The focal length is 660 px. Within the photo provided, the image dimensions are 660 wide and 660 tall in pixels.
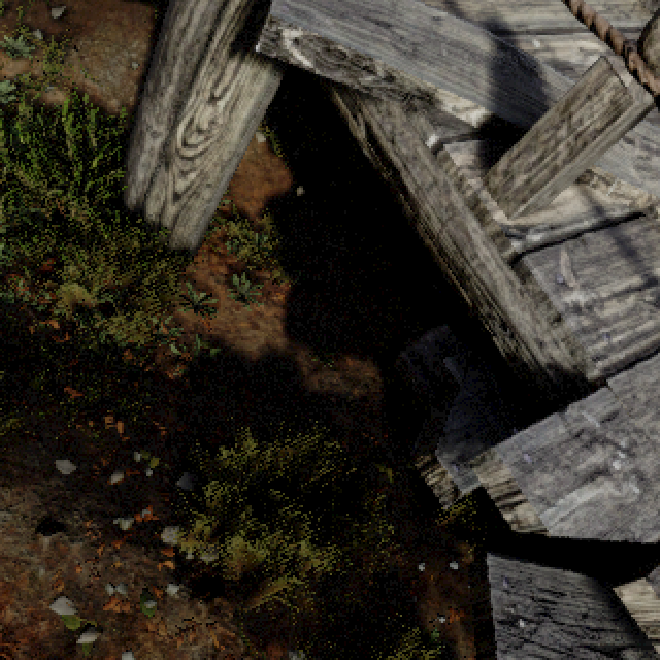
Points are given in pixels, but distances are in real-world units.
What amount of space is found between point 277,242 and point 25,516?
2866 mm

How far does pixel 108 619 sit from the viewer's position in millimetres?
2683

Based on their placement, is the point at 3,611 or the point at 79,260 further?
the point at 79,260

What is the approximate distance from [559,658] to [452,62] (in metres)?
2.20

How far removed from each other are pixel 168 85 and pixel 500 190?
210 cm

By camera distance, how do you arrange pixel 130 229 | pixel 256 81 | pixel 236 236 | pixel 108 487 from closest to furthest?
pixel 108 487 → pixel 256 81 → pixel 130 229 → pixel 236 236

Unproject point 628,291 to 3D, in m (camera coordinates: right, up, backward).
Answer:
(1.12, 0.14, -2.63)

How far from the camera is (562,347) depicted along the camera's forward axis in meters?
2.45

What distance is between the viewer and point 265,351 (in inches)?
180

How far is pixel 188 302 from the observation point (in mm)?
4528

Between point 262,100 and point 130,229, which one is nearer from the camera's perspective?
point 262,100

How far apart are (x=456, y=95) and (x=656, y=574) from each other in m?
1.79

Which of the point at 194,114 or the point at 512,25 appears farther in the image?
the point at 194,114

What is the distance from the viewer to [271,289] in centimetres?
493

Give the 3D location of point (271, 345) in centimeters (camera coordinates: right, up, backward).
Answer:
(-43, -12, -463)

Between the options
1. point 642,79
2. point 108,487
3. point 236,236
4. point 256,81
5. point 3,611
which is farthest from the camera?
point 236,236

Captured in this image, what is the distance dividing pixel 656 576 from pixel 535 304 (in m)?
0.98

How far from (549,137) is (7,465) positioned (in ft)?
8.73

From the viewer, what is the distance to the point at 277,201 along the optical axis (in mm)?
5411

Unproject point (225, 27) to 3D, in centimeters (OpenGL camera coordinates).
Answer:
(-52, 146, -328)

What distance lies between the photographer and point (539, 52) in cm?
326

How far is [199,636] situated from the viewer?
2811mm

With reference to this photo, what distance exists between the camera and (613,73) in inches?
86.6
